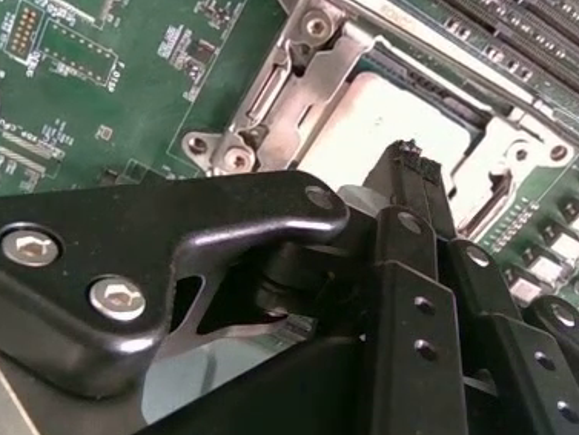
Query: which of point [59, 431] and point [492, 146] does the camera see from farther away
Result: point [492, 146]
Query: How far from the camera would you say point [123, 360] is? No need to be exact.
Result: roughly 7 cm
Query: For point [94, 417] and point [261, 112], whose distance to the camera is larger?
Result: point [261, 112]
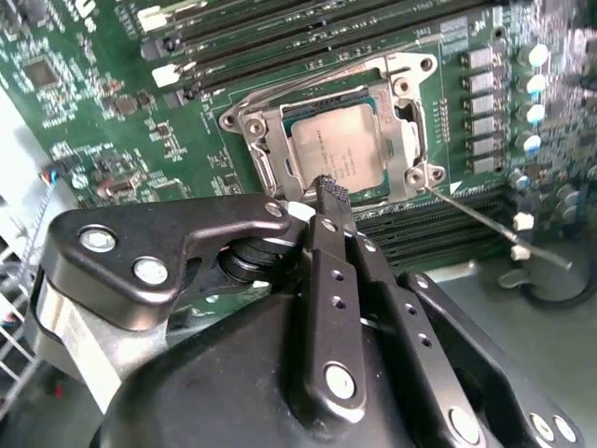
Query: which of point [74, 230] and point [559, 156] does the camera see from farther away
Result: point [559, 156]
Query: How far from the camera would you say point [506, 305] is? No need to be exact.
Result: roughly 20 cm
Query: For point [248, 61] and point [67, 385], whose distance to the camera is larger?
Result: point [67, 385]
